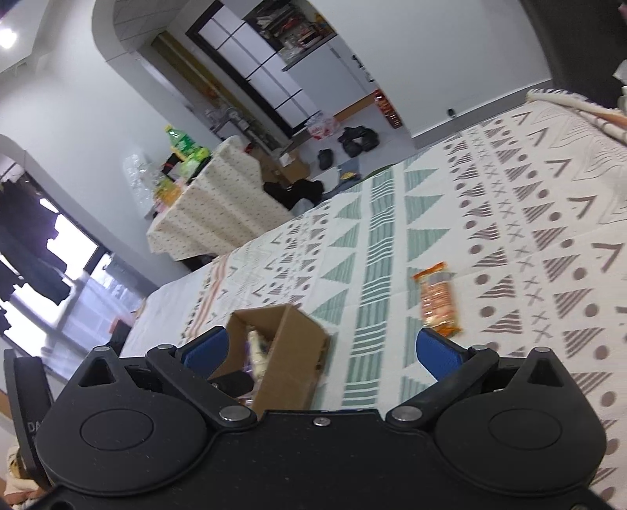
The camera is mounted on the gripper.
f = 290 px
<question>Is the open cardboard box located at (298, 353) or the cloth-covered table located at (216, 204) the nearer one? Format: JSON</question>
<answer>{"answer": "open cardboard box"}</answer>
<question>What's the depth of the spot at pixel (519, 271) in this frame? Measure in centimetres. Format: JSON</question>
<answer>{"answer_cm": 29.1}</answer>
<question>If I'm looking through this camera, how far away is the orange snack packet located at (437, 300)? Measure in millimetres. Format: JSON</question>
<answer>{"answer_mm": 330}</answer>
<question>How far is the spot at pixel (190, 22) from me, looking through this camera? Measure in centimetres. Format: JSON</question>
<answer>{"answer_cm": 226.2}</answer>
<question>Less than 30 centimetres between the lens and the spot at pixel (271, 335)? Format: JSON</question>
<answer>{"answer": false}</answer>
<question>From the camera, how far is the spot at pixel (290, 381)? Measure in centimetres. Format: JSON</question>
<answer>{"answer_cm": 34.6}</answer>
